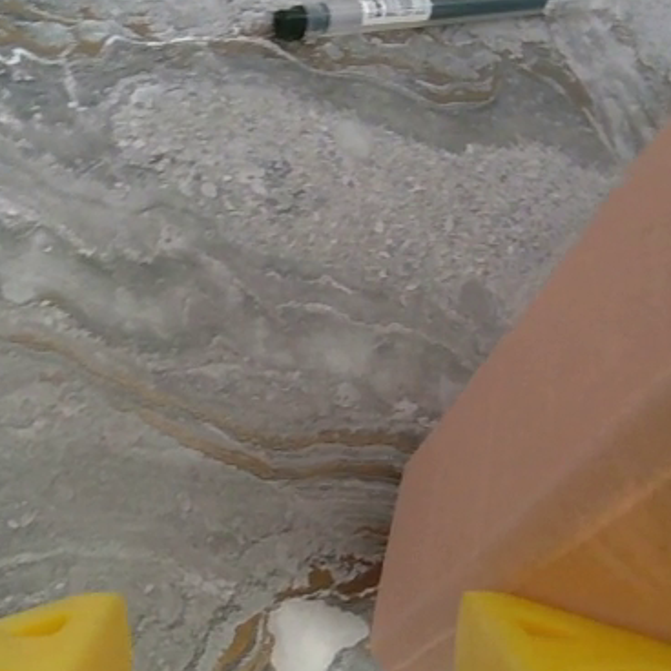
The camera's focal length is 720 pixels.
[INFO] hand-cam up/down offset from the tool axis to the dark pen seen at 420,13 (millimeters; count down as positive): -75
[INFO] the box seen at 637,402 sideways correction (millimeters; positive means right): 33
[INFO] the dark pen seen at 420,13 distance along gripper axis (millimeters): 170
